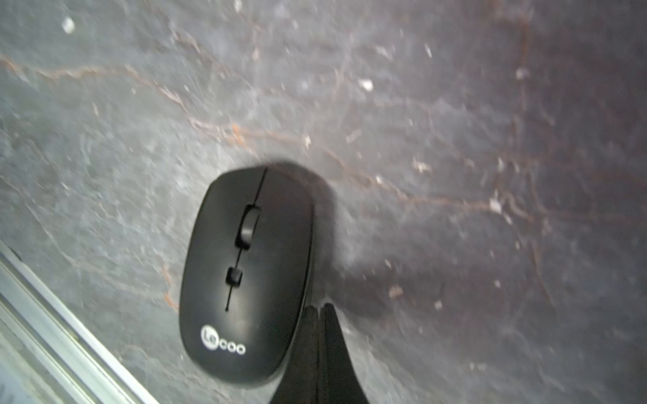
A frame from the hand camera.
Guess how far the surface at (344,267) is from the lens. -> About 11.0 centimetres.
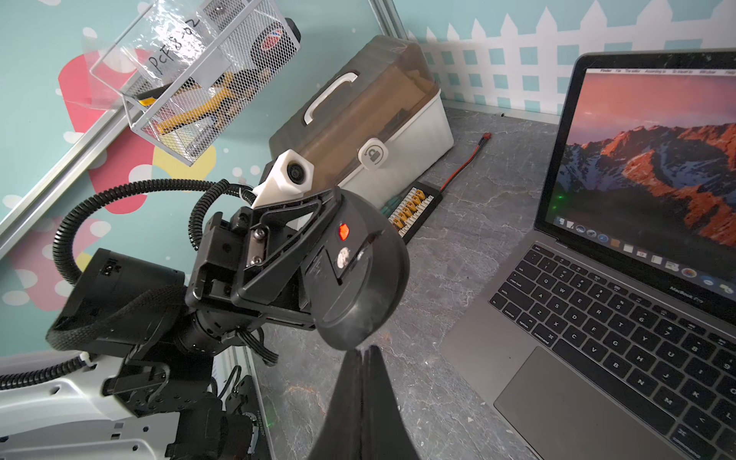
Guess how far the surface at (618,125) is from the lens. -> About 25.6 centimetres.
